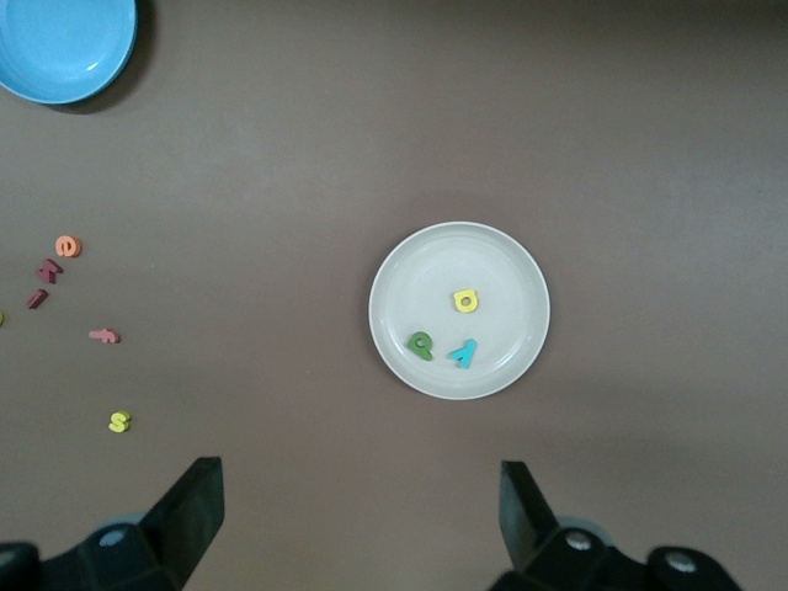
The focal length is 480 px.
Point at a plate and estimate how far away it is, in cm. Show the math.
Position in the image: (488, 329)
Endpoints: (369, 310), (549, 310)
Apparent size = 549 - 369 = 180 px
Real size ≈ 19.7 cm
Depth = focal length × real size / apparent size = 480 × 19.7 / 180 = 52.5 cm
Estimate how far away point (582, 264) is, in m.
0.532
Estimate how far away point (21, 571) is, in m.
0.095
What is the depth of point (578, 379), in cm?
54.6
